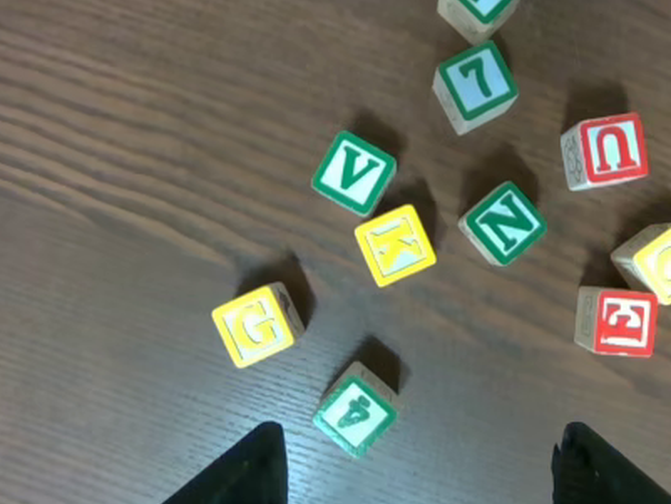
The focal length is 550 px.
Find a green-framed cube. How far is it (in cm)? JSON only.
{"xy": [355, 171], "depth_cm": 25.1}
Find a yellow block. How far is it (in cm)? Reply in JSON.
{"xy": [392, 238], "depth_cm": 25.2}
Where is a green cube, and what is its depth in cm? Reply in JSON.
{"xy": [474, 86], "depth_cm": 25.2}
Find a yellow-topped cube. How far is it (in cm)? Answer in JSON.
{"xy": [258, 322], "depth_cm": 25.1}
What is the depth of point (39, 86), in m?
0.275
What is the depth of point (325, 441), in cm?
28.4
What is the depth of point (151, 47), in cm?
27.6
